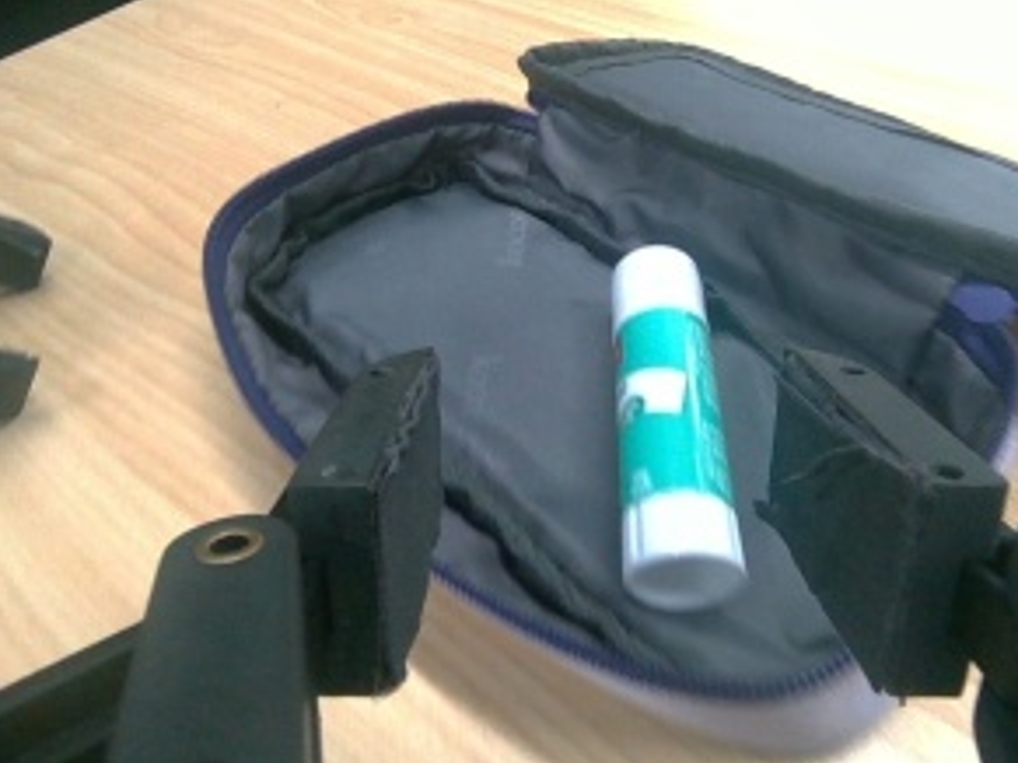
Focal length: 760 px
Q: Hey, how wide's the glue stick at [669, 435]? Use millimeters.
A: About 23mm.
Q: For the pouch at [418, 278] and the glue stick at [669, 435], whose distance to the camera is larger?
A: The pouch.
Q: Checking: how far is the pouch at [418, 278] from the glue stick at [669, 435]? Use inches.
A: About 4.4in.
